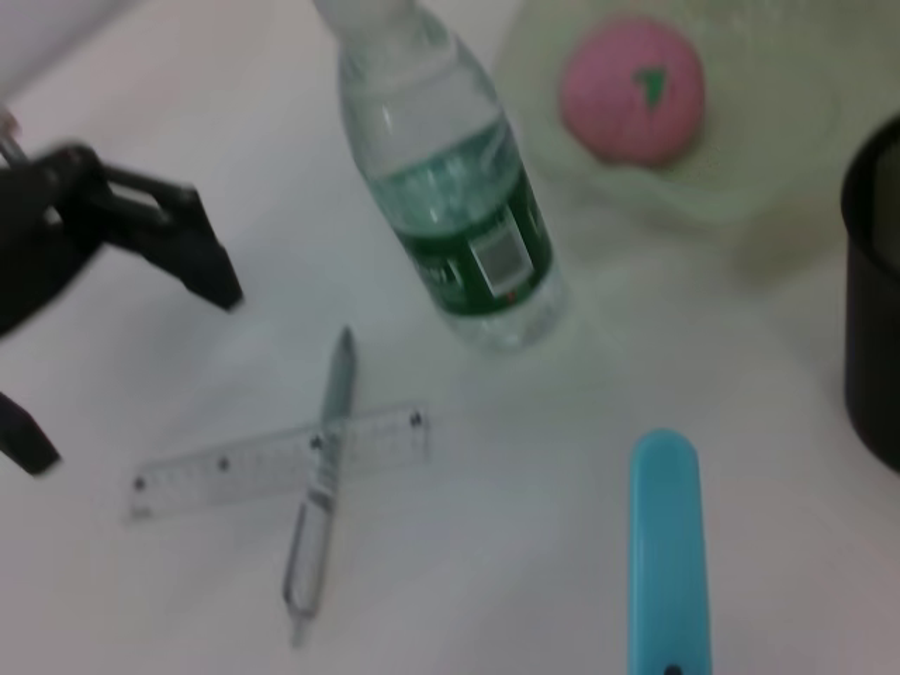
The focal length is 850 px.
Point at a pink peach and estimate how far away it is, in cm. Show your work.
Location: (632, 87)
Endpoints: (562, 82), (704, 98)
Span in pixels = sqrt((704 - 562)^2 + (98 - 82)^2) = 143 px
Physical span ≈ 6.5 cm
Depth = focal length * physical span / span in pixels = 850 * 6.5 / 143 = 38.6 cm
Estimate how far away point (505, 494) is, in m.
0.35
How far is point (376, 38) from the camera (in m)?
0.28
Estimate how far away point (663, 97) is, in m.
0.38
